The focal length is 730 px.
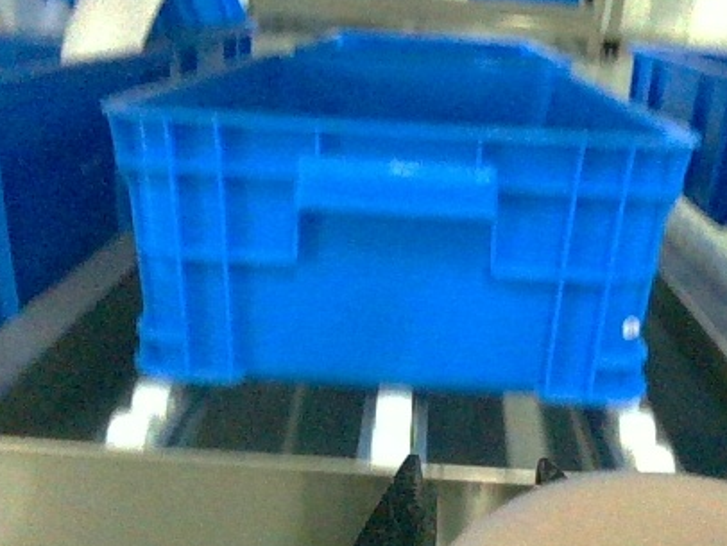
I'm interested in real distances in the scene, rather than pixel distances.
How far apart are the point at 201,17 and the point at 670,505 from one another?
1028mm

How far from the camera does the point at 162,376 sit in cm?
43.1

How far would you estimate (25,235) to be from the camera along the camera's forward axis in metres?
0.50

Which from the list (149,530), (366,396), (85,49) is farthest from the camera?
(85,49)

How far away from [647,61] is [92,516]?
972mm

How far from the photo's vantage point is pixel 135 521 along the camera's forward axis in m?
0.35

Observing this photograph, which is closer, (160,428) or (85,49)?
(160,428)

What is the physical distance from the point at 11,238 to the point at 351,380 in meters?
0.24

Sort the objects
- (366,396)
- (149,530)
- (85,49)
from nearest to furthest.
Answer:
(149,530) < (366,396) < (85,49)

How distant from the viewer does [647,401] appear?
0.46m

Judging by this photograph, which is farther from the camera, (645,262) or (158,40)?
(158,40)

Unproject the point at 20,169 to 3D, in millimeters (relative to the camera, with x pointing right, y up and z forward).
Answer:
(-220, 67, 484)

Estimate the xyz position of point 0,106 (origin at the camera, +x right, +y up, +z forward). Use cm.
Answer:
(-21.8, 10.1, 45.4)

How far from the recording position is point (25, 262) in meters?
0.50

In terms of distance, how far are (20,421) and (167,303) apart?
101 millimetres

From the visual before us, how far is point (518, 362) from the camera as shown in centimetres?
41.3

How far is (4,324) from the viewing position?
47.0 cm

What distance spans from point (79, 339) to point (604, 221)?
333 millimetres

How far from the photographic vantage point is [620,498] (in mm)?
78

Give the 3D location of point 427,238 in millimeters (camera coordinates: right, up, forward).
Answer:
(35, 19, 383)

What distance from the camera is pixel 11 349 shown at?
1.432ft

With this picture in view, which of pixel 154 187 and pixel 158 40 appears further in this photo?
pixel 158 40

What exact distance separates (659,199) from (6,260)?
1.305 feet
